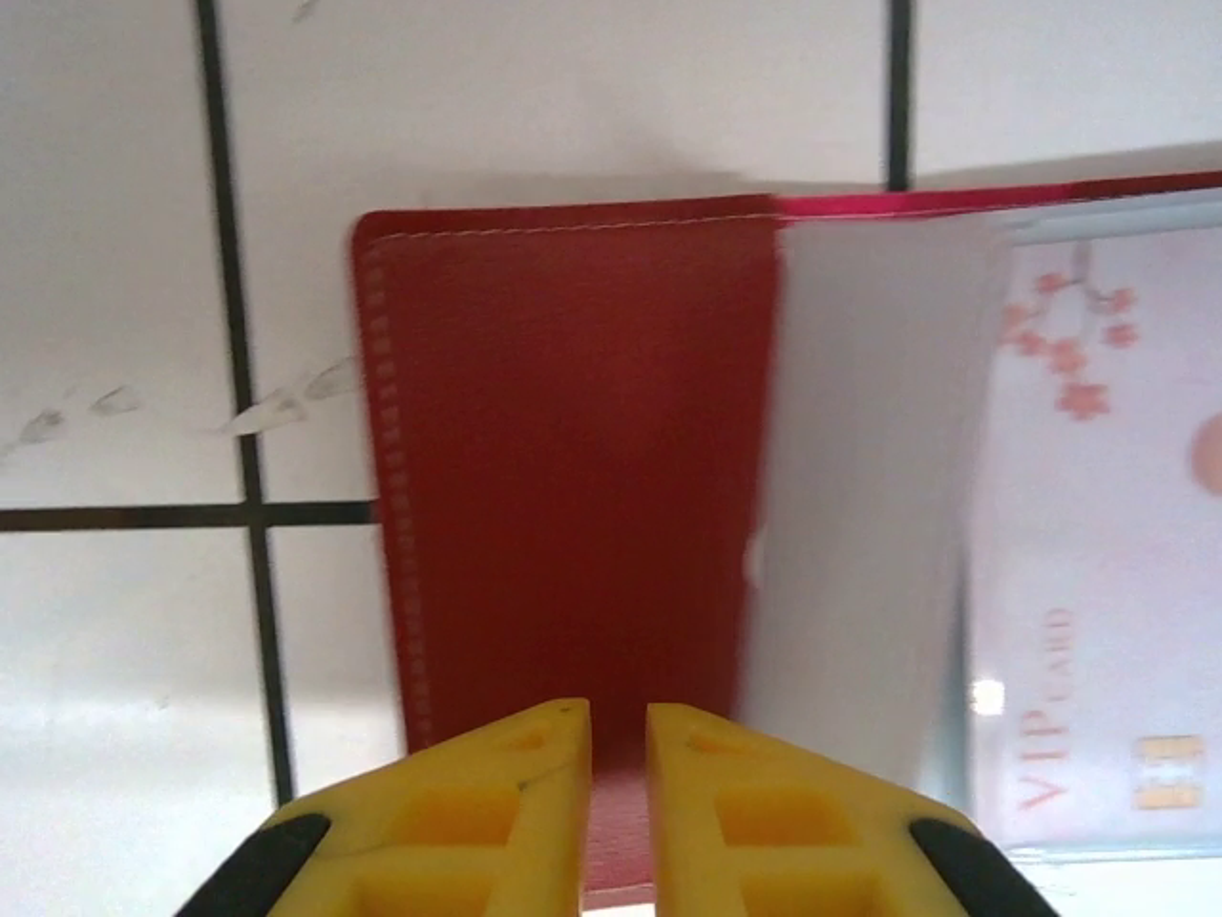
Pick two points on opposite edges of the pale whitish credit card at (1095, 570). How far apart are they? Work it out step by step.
Physical size ≈ 9.0 cm
Edges: (1095, 239), (1095, 849)
Size in pixels = 849 − 239 = 610 px
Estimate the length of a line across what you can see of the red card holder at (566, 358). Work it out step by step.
Physical size ≈ 5.1 cm
Edges: (386, 556), (744, 541)
Size in pixels = √((744 − 386)² + (556 − 541)²) = 358 px
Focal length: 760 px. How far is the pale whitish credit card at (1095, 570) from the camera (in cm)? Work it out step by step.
Distance from the camera = focal length × physical size / size in pixels = 760 × 9.0 / 610 = 11.2 cm
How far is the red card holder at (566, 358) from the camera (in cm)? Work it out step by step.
Distance from the camera = focal length × physical size / size in pixels = 760 × 5.1 / 358 = 10.8 cm
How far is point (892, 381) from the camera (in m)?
0.105
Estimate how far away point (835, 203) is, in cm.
10.8
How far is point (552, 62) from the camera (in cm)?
10.8
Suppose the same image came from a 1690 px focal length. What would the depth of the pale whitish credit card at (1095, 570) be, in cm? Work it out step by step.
Distance from the camera = focal length × physical size / size in pixels = 1690 × 9.0 / 610 = 24.9 cm
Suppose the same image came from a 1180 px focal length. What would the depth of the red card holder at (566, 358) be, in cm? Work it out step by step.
Distance from the camera = focal length × physical size / size in pixels = 1180 × 5.1 / 358 = 16.8 cm
